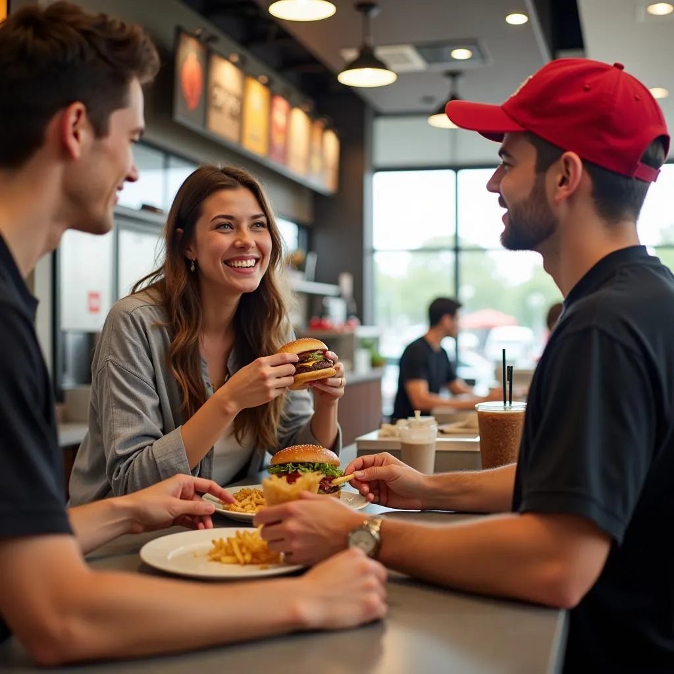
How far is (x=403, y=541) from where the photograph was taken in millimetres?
1293

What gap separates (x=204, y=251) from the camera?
96.3 inches

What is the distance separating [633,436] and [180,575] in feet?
2.34

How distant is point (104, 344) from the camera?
7.00 ft

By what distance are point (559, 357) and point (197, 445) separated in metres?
1.03

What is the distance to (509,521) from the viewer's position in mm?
1202

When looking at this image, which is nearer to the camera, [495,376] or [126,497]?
[126,497]

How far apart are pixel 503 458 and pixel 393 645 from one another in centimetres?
118

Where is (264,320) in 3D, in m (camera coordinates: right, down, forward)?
(-0.23, -0.05, 2.58)

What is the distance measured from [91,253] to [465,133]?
5909 millimetres

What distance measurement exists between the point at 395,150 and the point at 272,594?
31.1 feet

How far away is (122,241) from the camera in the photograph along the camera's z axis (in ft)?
17.6

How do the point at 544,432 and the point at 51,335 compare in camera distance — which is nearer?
the point at 544,432

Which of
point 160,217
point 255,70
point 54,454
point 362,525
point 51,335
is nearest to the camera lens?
point 54,454

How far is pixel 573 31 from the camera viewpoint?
7.72 metres

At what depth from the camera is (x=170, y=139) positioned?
5.92 metres

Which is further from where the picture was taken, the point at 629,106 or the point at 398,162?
the point at 398,162

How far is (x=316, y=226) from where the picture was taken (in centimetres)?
919

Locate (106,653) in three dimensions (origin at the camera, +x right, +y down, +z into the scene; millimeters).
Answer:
(-278, 382, 975)

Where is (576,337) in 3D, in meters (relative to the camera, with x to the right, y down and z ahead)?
(0.36, 0.00, 1.21)

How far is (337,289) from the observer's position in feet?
29.3

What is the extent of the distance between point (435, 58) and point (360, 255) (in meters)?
2.71

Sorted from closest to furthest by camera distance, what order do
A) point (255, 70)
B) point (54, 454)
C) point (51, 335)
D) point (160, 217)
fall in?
point (54, 454), point (51, 335), point (160, 217), point (255, 70)
